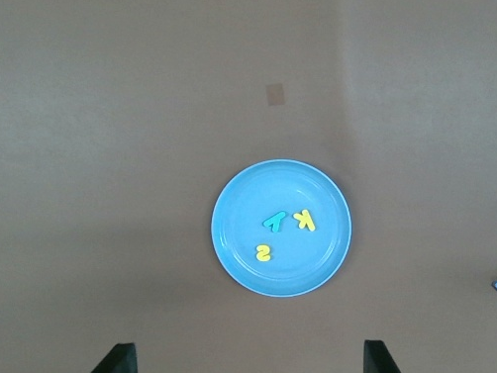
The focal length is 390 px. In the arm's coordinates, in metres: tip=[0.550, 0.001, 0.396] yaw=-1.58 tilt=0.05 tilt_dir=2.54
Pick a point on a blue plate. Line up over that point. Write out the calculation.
Blue plate: at (280, 219)
Spot straight below the gripper: (277, 211)
Offset right in the image ≈ 0.005 m
Offset up in the image ≈ -0.011 m
Image right, in the arm's axes = (cos(yaw), sin(yaw)) = (cos(-1.58), sin(-1.58)) = (-0.009, -1.000)
Image up, in the arm's axes = (-sin(yaw), cos(yaw)) = (1.000, -0.009)
Move = offset right · image right + offset up · image up = 0.005 · (-0.009, -1.000) + (-0.011) · (1.000, -0.009) = (-0.011, -0.005) m
Target = tip + move = (0.550, 0.001) + (-0.011, -0.005) = (0.539, -0.004) m
Distance to move = √((-0.011)² + (-0.005)²) = 0.012 m
Already lined up (within 0.02 m)? 0.012 < 0.02, so yes
